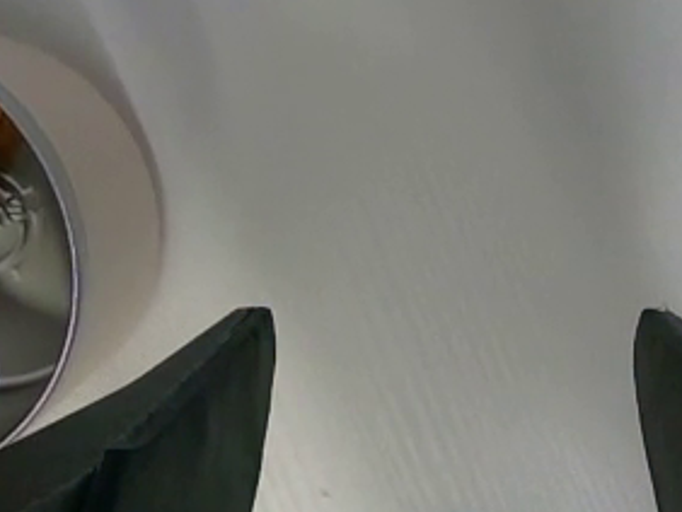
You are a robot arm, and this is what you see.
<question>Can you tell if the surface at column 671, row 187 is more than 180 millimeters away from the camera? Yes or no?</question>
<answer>yes</answer>
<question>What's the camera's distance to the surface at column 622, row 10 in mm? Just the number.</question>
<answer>259</answer>
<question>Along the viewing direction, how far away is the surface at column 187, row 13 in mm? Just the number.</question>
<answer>280</answer>
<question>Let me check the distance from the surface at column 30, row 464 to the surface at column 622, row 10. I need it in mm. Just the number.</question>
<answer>218</answer>
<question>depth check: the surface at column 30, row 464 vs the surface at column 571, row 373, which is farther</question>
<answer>surface at column 571, row 373</answer>
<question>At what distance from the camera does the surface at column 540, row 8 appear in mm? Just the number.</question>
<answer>262</answer>
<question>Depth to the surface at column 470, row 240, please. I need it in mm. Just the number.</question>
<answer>279</answer>
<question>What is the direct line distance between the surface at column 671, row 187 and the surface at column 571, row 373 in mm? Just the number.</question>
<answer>63</answer>
